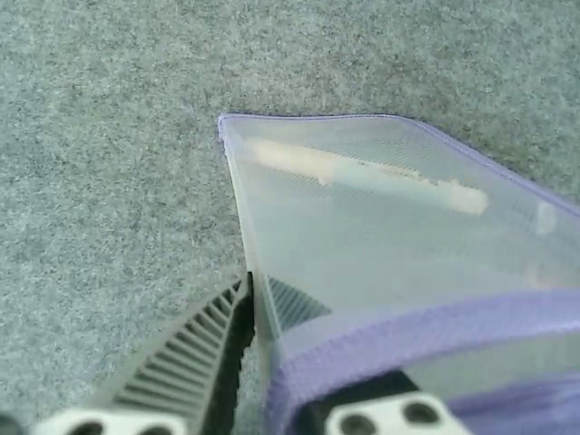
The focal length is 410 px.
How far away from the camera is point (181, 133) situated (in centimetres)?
26.2

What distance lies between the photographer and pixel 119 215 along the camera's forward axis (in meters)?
0.257

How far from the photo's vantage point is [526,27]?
11.45 inches

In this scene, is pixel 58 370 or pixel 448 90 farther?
pixel 448 90

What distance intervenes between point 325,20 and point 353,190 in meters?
0.122

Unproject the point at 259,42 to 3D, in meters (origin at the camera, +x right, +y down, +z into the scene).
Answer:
(-0.019, -0.116, 0.270)

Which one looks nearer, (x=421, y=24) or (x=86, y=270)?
(x=86, y=270)

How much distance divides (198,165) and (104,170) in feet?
0.190

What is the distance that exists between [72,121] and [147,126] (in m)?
0.045

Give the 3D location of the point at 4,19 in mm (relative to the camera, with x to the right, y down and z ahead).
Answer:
(-177, -124, 254)

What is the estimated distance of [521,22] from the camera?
0.290 metres

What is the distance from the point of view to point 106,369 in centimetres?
25.4

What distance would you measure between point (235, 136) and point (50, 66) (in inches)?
4.80

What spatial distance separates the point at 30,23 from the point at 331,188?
21.5 cm

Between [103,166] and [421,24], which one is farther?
[421,24]

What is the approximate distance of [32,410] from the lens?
24.8 centimetres

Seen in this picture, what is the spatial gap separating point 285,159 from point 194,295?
0.103 meters

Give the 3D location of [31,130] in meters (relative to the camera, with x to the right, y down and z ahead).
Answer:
(-0.158, -0.054, 0.253)

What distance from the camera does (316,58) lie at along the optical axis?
274 mm

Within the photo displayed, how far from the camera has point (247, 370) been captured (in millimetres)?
263

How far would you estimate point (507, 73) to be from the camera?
0.944 feet
